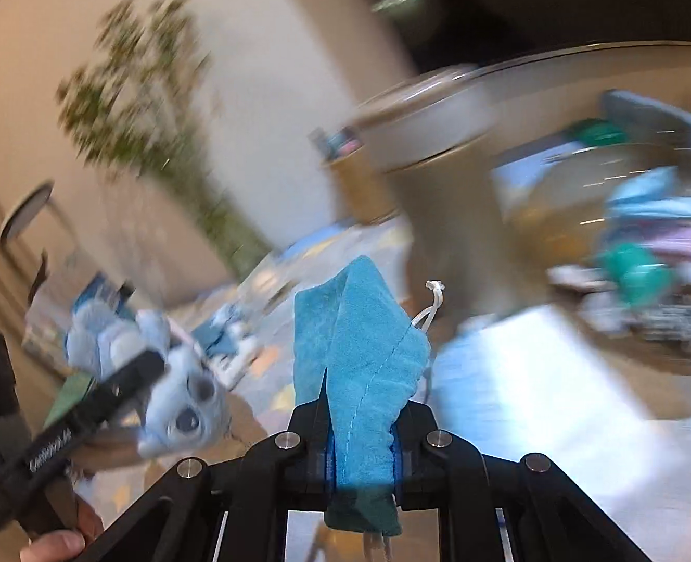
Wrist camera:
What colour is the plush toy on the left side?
Light blue

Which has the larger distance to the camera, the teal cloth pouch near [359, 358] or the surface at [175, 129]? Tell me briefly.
Probably the surface at [175, 129].

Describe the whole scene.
A black gripper holds a piece of soft fabric with a white cord above a cluttered table. Around it are a plush toy, a tall cylindrical container, a cup of pens and a clear bowl full of small items, with a leafy plant against the wall behind. Much of the background is blurred, and a person's fingers show at the lower left.

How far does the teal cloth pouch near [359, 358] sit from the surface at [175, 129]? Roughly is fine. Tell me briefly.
They're about 484 millimeters apart.

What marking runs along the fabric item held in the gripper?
A line of stitching runs along it.

